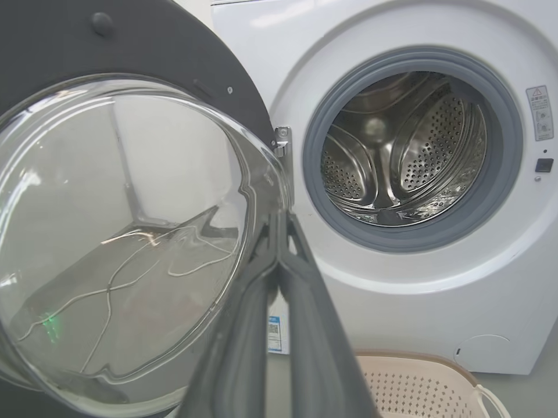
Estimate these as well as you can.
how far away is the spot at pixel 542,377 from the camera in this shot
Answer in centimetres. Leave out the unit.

59.5

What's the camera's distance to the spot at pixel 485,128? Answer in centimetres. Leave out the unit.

43.0

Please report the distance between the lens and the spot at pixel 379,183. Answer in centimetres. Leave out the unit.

85.2

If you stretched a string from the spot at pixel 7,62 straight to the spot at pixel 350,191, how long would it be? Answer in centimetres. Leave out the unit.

80.2

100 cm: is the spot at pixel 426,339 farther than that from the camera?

Nope.

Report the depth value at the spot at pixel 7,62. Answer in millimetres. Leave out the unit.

176

